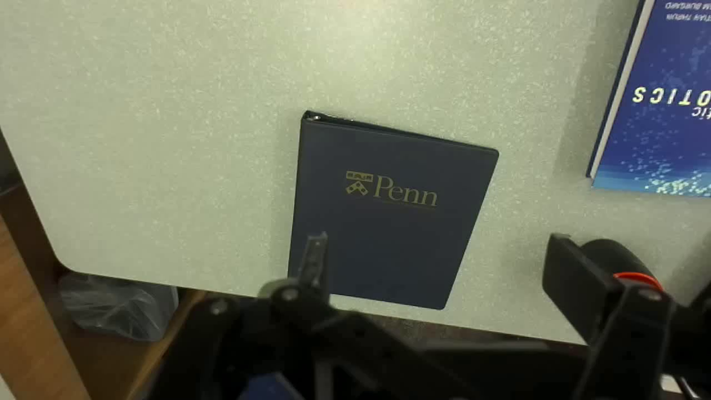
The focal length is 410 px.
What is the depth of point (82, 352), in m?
1.47
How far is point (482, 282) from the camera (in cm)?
64.0
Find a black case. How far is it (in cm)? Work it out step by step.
Pixel: (398, 239)
Edges: (295, 196), (471, 233)
Size in pixels = √((471 - 295)² + (233 - 196)²) = 180 px
Physical size ≈ 26.1 cm
Depth = focal length · physical size / size in pixels = 410 · 26.1 / 180 = 59.5 cm
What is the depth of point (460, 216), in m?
0.58
